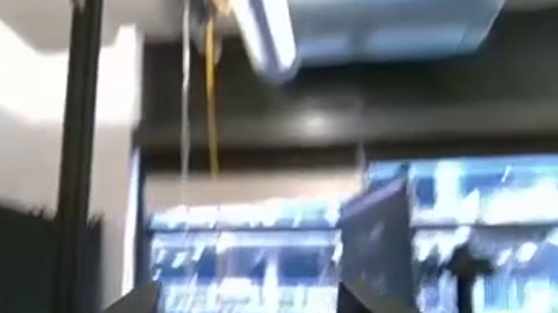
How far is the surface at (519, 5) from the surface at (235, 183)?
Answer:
2.21m or so.
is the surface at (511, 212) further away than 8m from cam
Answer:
No
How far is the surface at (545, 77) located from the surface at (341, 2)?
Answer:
1.60m
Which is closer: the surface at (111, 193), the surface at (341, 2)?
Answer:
I'd say the surface at (341, 2).
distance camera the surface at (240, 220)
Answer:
3.91m, roughly.
